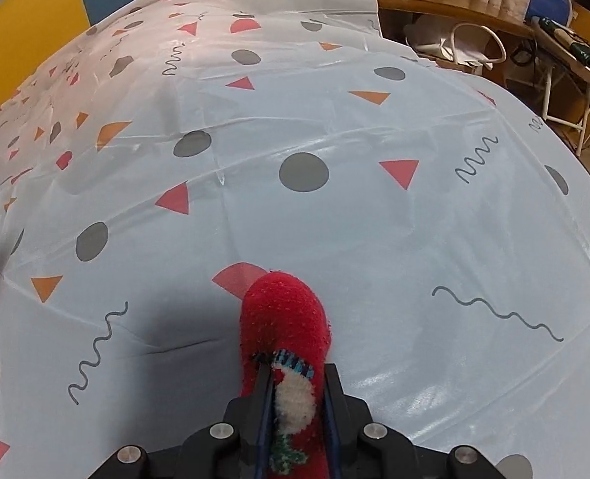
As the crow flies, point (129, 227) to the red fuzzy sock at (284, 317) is 130 mm.
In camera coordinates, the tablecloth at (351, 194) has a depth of 178 mm.
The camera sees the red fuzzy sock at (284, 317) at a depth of 116 mm.
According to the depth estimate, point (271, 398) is 86 mm from the camera.
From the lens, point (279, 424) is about 86 mm away.
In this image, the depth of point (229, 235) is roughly 169 mm.
